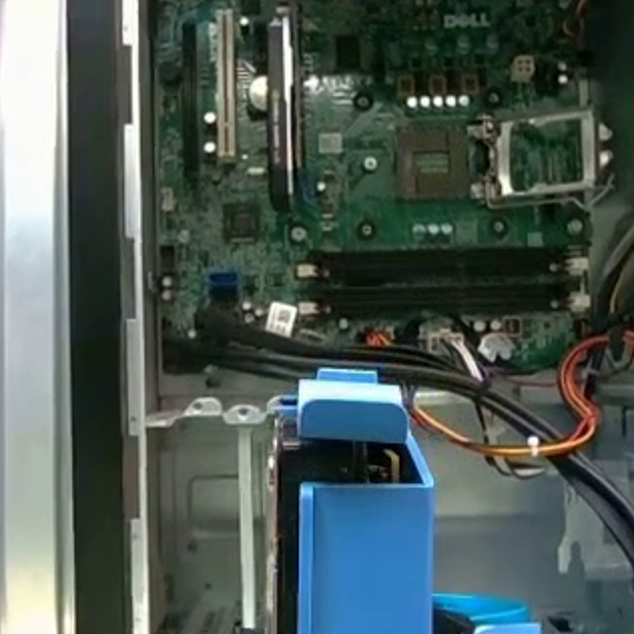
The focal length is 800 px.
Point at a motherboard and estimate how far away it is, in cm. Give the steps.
Location: (378, 143)
Edges: (157, 121), (596, 165)
Size in pixels = √((596 - 157)² + (165 - 121)²) = 441 px
Real size ≈ 24.7 cm
Distance from the camera = focal length × real size / size in pixels = 800 × 24.7 / 441 = 44.8 cm
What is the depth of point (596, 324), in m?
0.435
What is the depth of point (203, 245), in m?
0.456
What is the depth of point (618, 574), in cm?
40.0
